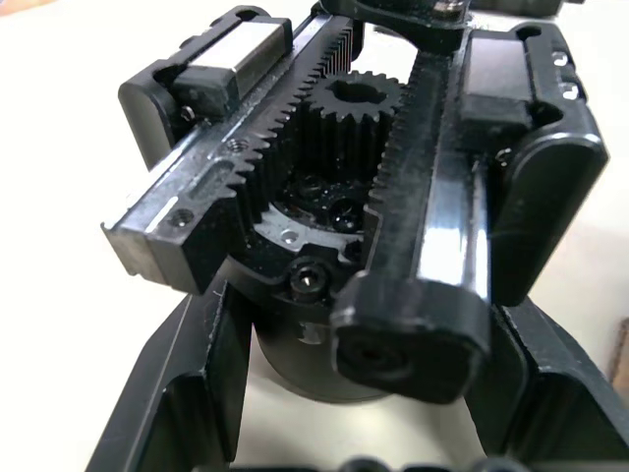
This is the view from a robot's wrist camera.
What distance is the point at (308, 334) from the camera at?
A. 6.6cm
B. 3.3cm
A. 6.6cm
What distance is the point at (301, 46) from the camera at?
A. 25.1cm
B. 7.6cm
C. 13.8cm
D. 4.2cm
B. 7.6cm
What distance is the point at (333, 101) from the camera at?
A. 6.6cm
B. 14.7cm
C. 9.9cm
A. 6.6cm
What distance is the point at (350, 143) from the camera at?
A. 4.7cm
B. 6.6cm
B. 6.6cm
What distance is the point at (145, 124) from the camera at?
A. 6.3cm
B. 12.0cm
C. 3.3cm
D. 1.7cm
A. 6.3cm
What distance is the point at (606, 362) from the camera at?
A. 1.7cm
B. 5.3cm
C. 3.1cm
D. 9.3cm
D. 9.3cm
